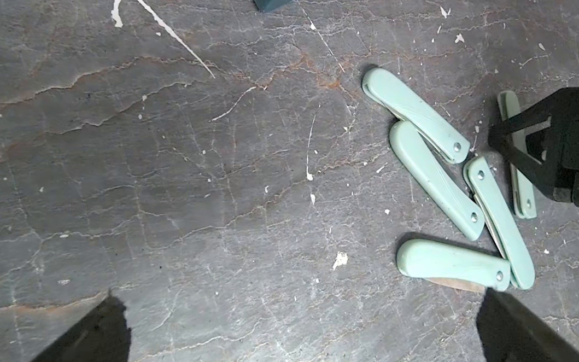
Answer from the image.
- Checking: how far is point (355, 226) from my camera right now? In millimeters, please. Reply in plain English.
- The distance from the camera to point (355, 226) is 239 mm.
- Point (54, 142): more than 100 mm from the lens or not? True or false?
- True.
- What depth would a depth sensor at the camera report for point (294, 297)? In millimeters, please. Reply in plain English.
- Seen from the camera, point (294, 297) lies at a depth of 221 mm.
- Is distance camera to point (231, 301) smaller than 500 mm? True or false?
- True.
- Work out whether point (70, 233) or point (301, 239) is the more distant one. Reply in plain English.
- Of point (70, 233) and point (301, 239), the one sitting further away is point (301, 239).
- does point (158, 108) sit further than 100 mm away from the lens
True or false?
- True.
